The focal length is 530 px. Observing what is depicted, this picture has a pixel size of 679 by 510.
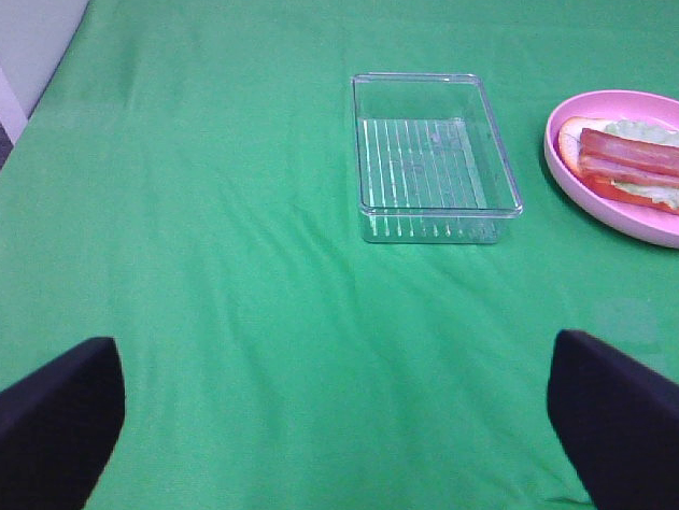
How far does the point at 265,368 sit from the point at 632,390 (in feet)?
1.054

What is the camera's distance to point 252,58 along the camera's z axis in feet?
2.068

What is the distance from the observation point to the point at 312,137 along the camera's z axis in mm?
550

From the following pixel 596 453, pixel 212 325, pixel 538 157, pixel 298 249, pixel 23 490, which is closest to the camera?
pixel 23 490

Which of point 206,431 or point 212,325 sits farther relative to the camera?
point 212,325

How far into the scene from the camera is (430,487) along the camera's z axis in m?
0.349

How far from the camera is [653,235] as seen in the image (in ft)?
1.518

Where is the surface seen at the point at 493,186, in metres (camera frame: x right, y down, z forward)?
(0.142, -0.063, 0.492)

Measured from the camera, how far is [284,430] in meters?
0.365

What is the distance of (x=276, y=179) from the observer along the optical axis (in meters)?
0.509

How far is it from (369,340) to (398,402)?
0.051 meters

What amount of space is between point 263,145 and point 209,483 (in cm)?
32.1

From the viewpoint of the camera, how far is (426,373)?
395mm

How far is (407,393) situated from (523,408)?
82mm

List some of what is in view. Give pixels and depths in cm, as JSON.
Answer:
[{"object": "tray", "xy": [435, 147], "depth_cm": 54.9}, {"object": "plate", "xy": [583, 194], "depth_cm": 48.1}]

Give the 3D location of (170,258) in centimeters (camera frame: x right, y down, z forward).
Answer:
(-14.2, 0.3, 44.6)

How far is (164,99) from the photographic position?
22.63 inches

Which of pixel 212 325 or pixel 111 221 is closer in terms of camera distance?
pixel 212 325
